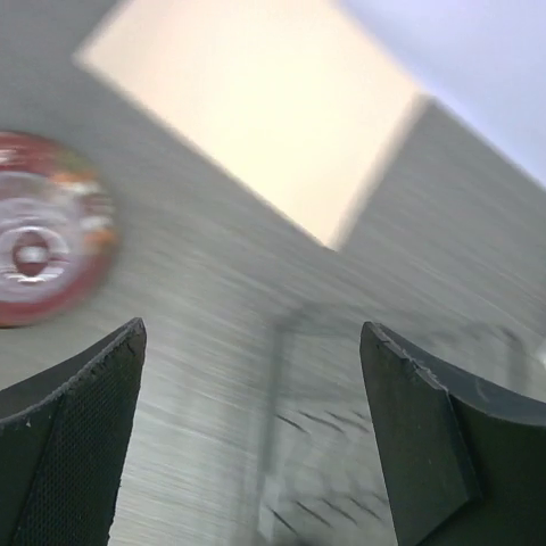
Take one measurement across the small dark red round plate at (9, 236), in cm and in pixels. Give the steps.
True size ≈ 16.5 cm
Edges: (9, 132), (9, 325)
Apparent size = 325 − 132 = 193 px
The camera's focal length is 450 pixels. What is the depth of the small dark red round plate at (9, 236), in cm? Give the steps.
Depth = focal length × true size ÷ apparent size = 450 × 16.5 ÷ 193 = 38.5 cm
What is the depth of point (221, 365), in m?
0.435
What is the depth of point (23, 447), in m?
0.069
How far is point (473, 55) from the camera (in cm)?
50.0
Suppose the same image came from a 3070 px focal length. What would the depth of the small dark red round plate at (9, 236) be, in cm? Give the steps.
Depth = focal length × true size ÷ apparent size = 3070 × 16.5 ÷ 193 = 262.5 cm
